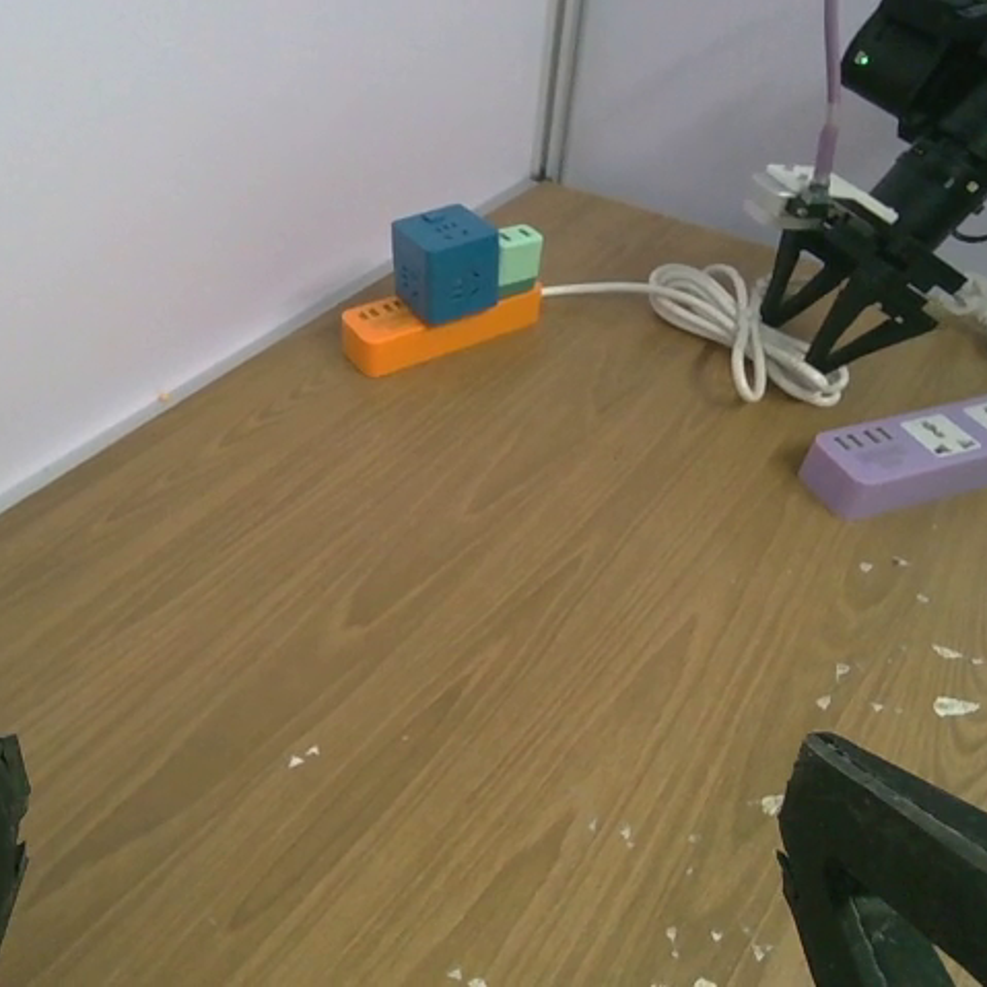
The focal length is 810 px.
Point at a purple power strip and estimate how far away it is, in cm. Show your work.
Location: (864, 470)
Edges: (918, 412), (938, 497)
Size in pixels = sqrt((938 - 918)**2 + (497 - 412)**2) = 87 px
Actual size ~ 5.5 cm
Depth = focal length * actual size / size in pixels = 810 * 5.5 / 87 = 51.2 cm
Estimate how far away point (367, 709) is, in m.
0.398
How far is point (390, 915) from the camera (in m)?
0.329
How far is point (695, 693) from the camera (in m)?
0.402
